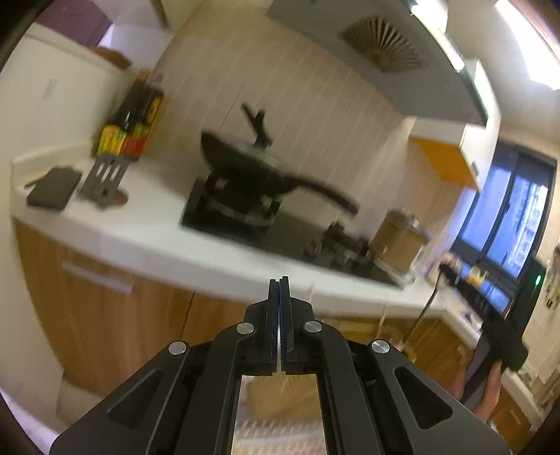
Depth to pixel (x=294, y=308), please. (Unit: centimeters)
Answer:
It's about 9.3 cm away.
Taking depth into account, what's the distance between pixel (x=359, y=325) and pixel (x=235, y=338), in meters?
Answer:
They're about 0.568 m apart.
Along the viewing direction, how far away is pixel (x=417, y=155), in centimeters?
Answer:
Roughly 104.6 cm from the viewpoint.
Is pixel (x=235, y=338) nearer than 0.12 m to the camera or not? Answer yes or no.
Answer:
Yes.
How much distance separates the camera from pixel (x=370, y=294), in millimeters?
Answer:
Roughly 485 mm from the viewpoint.
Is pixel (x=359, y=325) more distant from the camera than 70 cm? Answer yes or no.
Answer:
No.
